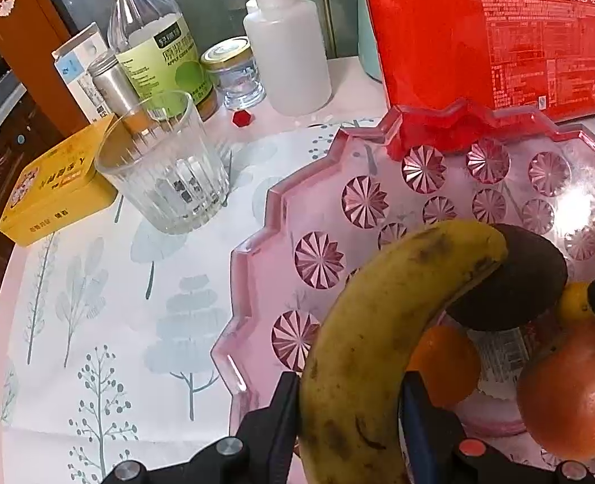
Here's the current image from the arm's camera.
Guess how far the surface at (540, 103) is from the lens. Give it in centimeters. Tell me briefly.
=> Approximately 20.4 cm.
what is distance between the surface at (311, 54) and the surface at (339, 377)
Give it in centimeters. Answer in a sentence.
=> My estimate is 26.5 cm.
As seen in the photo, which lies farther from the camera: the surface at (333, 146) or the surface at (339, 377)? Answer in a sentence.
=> The surface at (333, 146) is further.
